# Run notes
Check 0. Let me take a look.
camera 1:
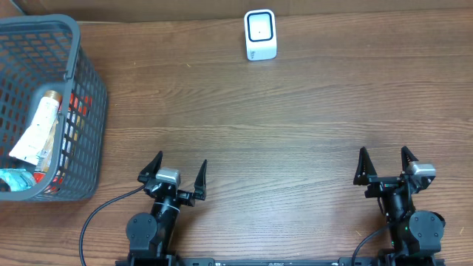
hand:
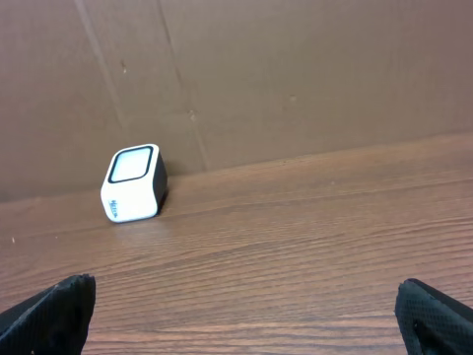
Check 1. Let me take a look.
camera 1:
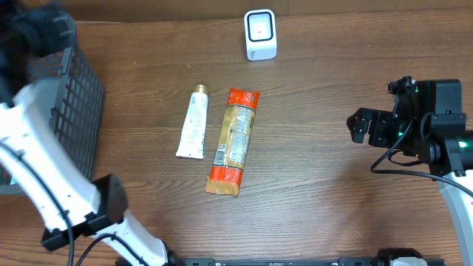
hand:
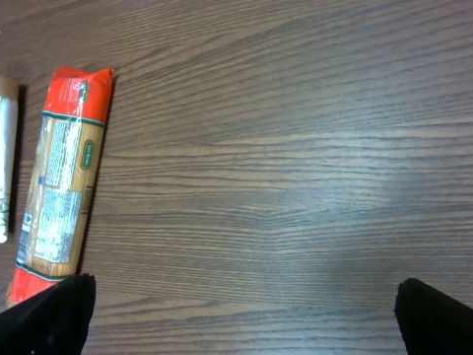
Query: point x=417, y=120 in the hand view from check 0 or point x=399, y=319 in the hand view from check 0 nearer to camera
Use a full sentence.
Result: Of point x=417, y=120 in the hand view from check 0 and point x=399, y=319 in the hand view from check 0, the lower depth value goes to point x=399, y=319 in the hand view from check 0.
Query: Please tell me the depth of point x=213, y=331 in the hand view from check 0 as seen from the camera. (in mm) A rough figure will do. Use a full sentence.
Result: Point x=213, y=331 in the hand view from check 0 appears at a camera distance of 308 millimeters.
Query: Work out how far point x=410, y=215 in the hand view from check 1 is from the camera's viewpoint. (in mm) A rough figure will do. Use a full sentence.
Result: The depth at point x=410, y=215 in the hand view from check 1 is 273 millimeters.
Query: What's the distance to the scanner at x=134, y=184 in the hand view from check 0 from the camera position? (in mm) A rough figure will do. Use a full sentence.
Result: The distance from the camera to the scanner at x=134, y=184 in the hand view from check 0 is 521 millimeters.
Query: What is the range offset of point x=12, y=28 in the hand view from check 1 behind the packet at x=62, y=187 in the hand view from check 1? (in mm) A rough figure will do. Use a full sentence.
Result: Behind the packet at x=62, y=187 in the hand view from check 1, at a greater camera distance, sits point x=12, y=28 in the hand view from check 1, by 101 millimeters.
